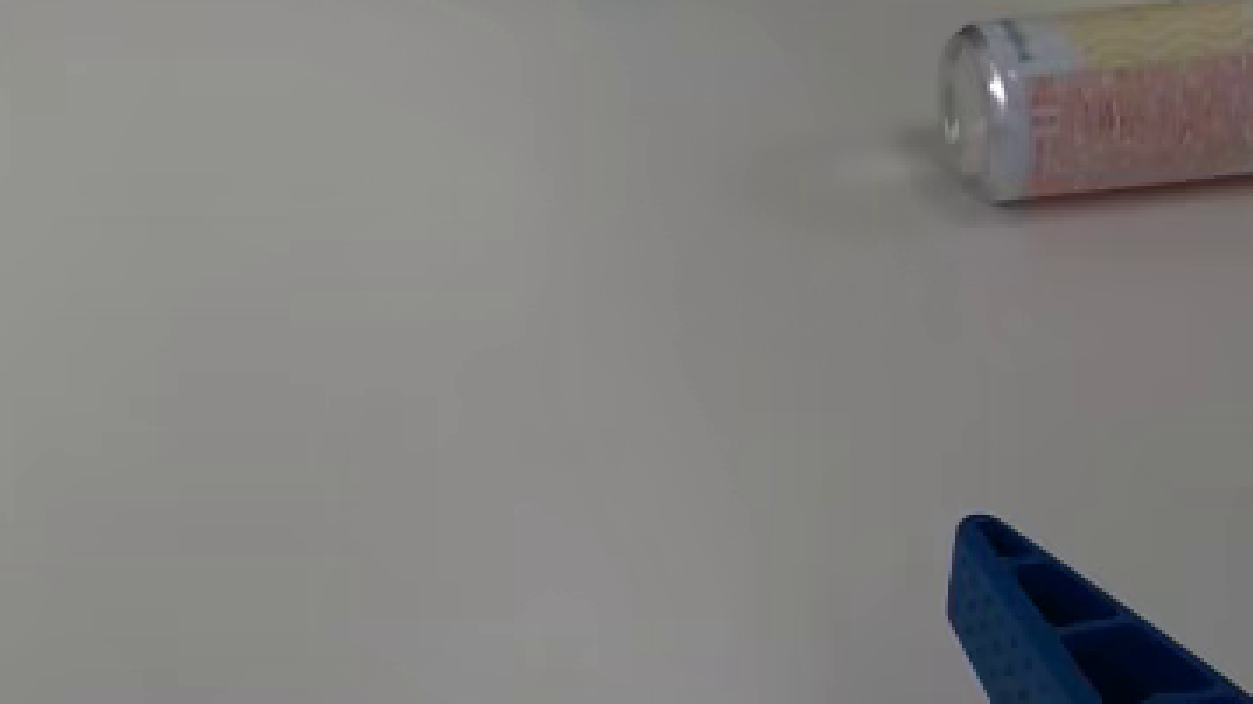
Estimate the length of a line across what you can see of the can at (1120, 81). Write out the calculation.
Actual span ~ 5.3 cm
Endpoints: (1113, 7), (1131, 191)
Span in the image = sqrt((1131 - 1113)**2 + (191 - 7)**2) = 185 px
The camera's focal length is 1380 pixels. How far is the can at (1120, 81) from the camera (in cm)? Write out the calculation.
Distance from the camera = focal length * actual span / span in the image = 1380 * 5.3 / 185 = 39.5 cm
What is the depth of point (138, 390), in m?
0.39
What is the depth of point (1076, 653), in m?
0.12
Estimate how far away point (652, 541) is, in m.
0.32
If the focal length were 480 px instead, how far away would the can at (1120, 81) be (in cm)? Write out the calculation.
Distance from the camera = focal length * actual span / span in the image = 480 * 5.3 / 185 = 13.8 cm
